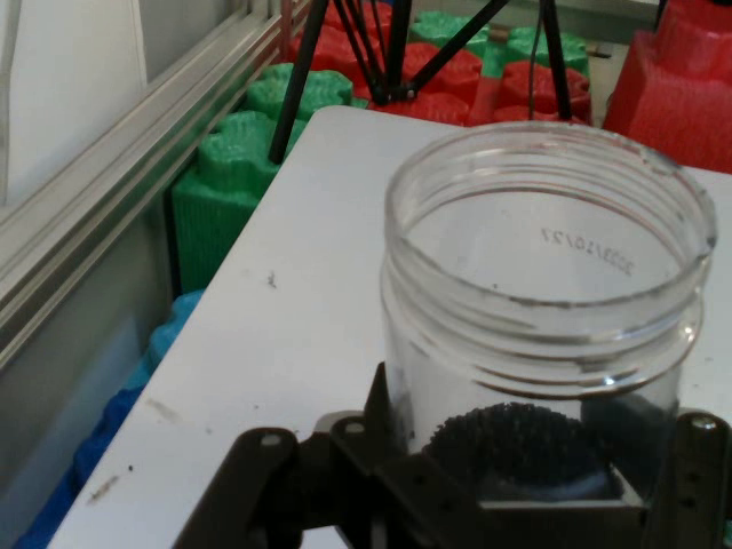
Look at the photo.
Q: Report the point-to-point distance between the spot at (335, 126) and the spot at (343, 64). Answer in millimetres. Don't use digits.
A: two hundred eighty-one millimetres
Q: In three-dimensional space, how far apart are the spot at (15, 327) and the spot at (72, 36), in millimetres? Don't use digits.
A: two hundred seventy-two millimetres
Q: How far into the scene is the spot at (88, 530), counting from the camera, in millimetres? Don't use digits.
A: three hundred twenty-five millimetres
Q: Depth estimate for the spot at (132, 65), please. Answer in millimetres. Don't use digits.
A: seven hundred two millimetres
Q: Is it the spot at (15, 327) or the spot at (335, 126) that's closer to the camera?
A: the spot at (15, 327)
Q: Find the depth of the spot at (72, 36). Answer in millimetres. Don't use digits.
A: five hundred ninety-five millimetres
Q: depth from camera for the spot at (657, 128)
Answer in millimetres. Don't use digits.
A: seven hundred twenty-six millimetres
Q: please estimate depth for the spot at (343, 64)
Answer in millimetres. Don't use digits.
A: nine hundred sixteen millimetres
